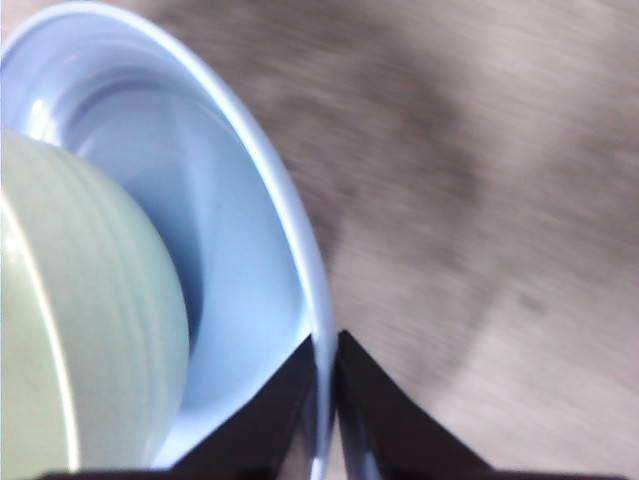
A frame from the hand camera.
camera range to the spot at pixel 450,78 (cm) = 14
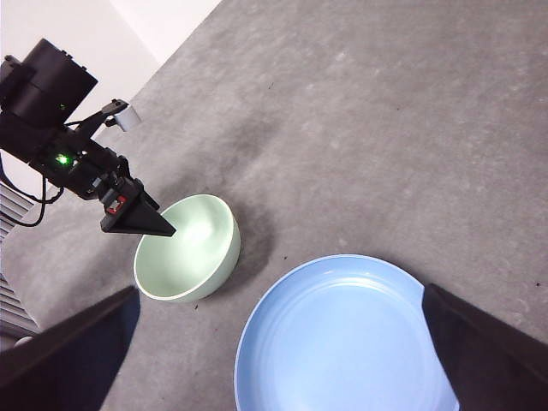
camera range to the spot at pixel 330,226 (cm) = 44
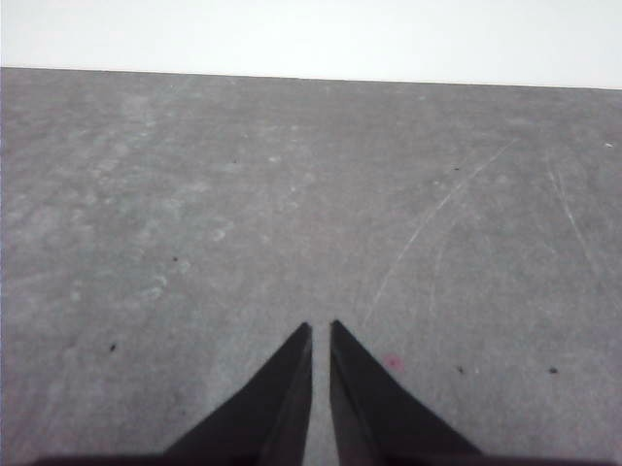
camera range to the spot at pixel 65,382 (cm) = 23
